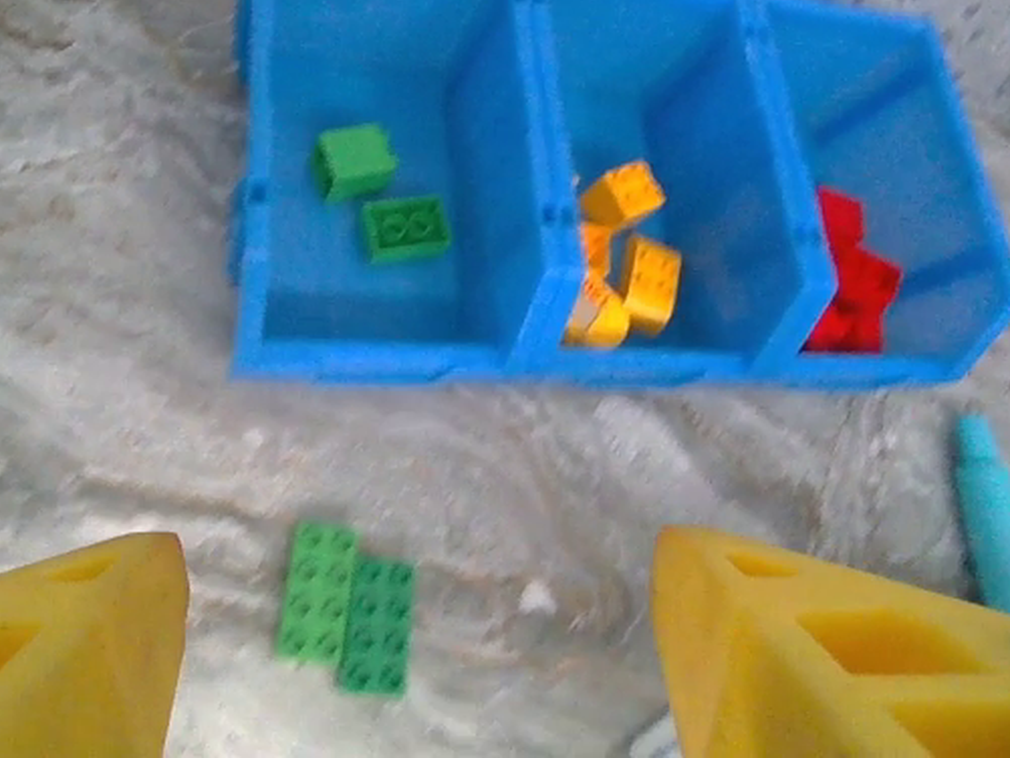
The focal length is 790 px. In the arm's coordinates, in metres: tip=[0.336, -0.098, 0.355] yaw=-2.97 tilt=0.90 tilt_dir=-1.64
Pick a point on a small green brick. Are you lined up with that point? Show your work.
Small green brick: at (380, 627)
Spot straight below the gripper: (217, 611)
Error right in the picture ≈ 0.078 m
Error up in the picture ≈ -0.006 m
Picture right, in the arm's axes = (cos(yaw), sin(yaw)) = (cos(-2.97), sin(-2.97)) = (-0.985, -0.171)
Picture up, in the arm's axes = (-sin(yaw), cos(yaw)) = (0.171, -0.985)
Move = error right × picture right + error up × picture up = 0.078 × (-0.985, -0.171) + (-0.006) × (0.171, -0.985) = (-0.078, -0.007) m
Target = tip + move = (0.336, -0.098) + (-0.078, -0.007) = (0.258, -0.105) m
Length of the move = √((-0.078)² + (-0.007)²) = 0.078 m
Lined up (within 0.02 m)? 0.078 ≥ 0.02, so no
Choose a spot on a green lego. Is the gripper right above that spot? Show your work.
Green lego: at (351, 162)
Spot straight below the gripper: (217, 611)
Error right in the picture ≈ 0.050 m
Error up in the picture ≈ 0.241 m
Picture right, in the arm's axes = (cos(yaw), sin(yaw)) = (cos(-2.97), sin(-2.97)) = (-0.985, -0.171)
Picture up, in the arm's axes = (-sin(yaw), cos(yaw)) = (0.171, -0.985)
Move = error right × picture right + error up × picture up = 0.050 × (-0.985, -0.171) + 0.241 × (0.171, -0.985) = (-0.008, -0.246) m
Target = tip + move = (0.336, -0.098) + (-0.008, -0.246) = (0.328, -0.344) m
Length of the move = √((-0.008)² + (-0.246)²) = 0.246 m
Lined up (within 0.02 m)? 0.246 ≥ 0.02, so no
